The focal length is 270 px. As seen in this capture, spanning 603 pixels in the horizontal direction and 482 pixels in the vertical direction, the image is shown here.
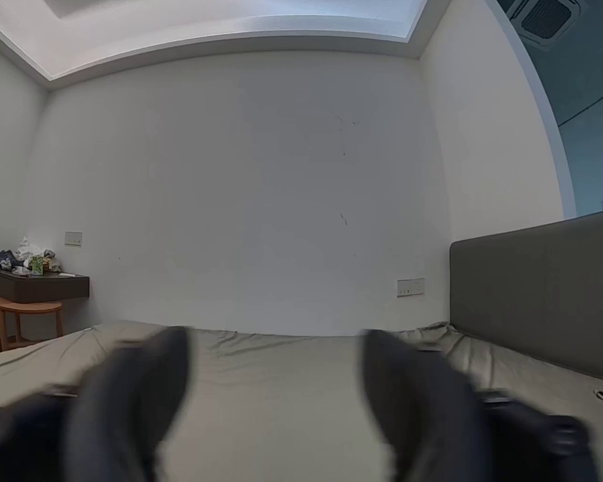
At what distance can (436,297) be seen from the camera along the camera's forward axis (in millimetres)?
1496

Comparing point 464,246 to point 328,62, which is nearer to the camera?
point 464,246

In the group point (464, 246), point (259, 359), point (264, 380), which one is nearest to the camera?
point (264, 380)

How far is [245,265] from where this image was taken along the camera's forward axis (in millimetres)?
1475

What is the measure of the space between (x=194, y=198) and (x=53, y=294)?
3.438 feet

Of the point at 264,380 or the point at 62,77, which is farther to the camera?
the point at 62,77

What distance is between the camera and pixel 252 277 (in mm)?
1471

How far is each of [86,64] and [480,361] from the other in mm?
3119

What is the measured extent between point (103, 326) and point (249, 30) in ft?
7.062

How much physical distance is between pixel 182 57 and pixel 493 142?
6.855ft

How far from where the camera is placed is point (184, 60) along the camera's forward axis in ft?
5.130

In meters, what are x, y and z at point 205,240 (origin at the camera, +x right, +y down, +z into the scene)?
(-0.545, 0.005, 1.476)

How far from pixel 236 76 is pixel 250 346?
1668mm

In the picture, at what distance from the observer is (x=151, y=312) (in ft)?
4.698

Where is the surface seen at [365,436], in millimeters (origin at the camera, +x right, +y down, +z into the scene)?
(161, 474, 539)

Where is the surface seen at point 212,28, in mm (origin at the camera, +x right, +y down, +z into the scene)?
(-640, -1563, 1500)

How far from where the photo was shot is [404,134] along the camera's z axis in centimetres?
157.4

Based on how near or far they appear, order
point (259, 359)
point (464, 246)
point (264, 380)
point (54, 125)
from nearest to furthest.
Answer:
1. point (264, 380)
2. point (259, 359)
3. point (464, 246)
4. point (54, 125)

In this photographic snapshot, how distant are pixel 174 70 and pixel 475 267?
7.528 ft

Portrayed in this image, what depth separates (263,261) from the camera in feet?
4.861

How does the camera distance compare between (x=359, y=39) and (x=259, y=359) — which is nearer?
(x=259, y=359)

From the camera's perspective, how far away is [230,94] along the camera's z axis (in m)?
1.553

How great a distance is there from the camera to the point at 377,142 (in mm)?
1562
